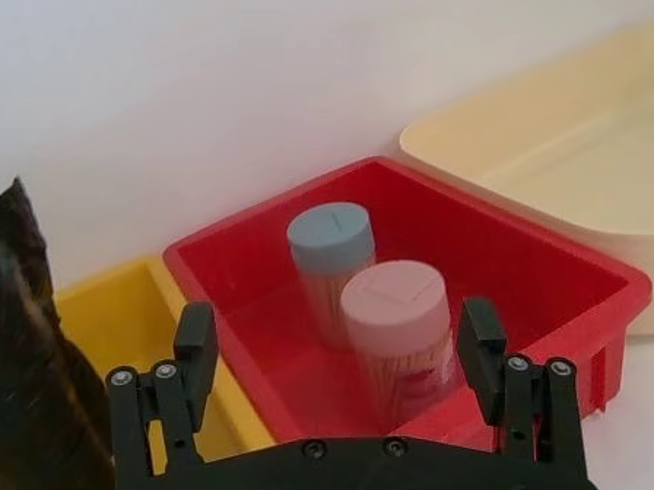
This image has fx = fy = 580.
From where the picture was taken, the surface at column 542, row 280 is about 312mm away.
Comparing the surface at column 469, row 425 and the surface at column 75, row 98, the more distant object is the surface at column 75, row 98.
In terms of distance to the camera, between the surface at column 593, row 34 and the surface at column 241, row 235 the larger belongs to the surface at column 593, row 34.
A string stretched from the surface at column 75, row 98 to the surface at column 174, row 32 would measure 75mm.
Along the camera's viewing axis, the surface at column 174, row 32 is 374mm out.
